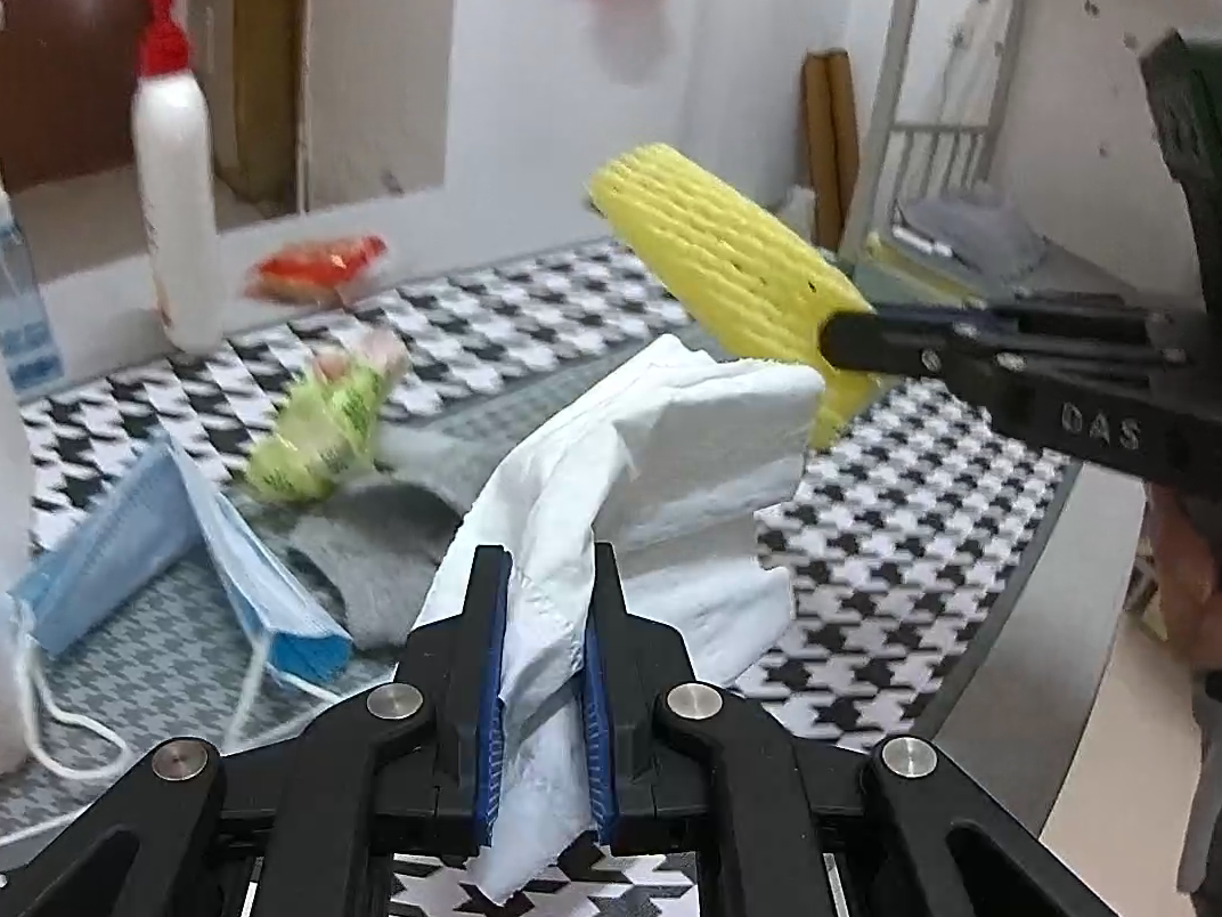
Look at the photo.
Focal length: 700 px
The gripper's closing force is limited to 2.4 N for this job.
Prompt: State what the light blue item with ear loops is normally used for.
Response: It is normally worn over the nose and mouth to help block germs and dust.

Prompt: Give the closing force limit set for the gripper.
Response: 2.4 N

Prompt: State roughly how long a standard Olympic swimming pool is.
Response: A standard Olympic swimming pool is 50 metres long.

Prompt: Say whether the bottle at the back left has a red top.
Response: Yes, it does.

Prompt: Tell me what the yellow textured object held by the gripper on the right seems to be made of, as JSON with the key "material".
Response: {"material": "sponge or foam"}

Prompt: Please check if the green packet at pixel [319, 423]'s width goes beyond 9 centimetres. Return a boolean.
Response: false

